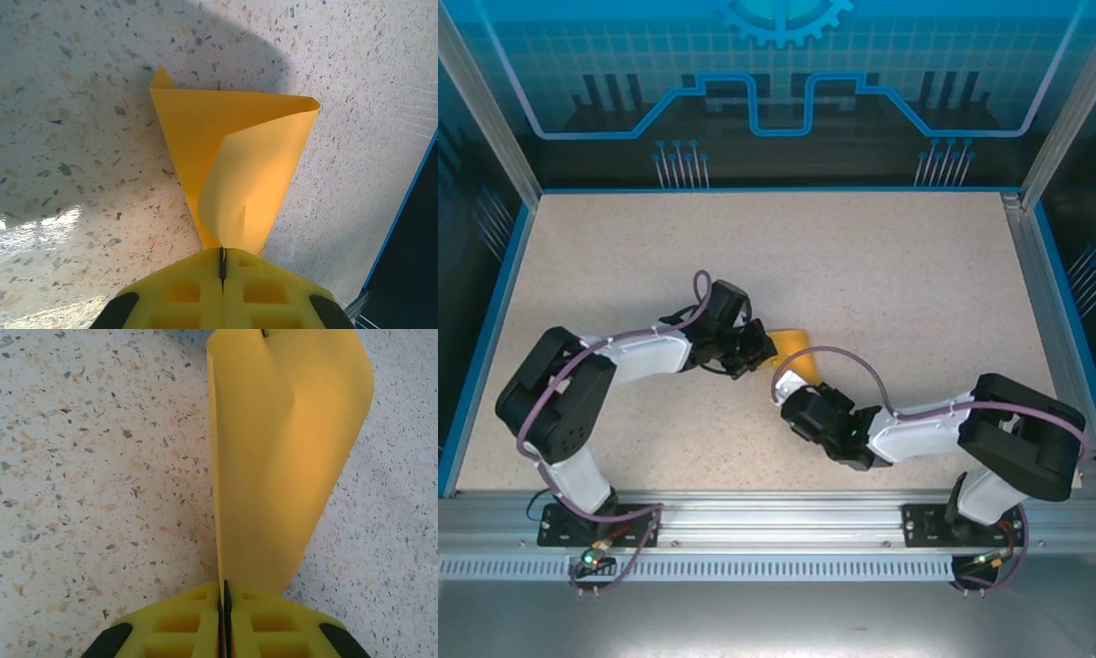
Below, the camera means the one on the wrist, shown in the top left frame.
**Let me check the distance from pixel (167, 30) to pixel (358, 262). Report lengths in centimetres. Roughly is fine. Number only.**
47

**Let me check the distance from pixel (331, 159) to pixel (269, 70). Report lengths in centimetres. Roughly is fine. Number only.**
12

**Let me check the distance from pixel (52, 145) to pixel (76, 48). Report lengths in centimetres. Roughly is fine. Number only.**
3

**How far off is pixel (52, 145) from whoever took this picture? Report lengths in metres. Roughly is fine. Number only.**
0.08

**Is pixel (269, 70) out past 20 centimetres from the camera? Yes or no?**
No.

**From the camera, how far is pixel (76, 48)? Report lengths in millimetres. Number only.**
79

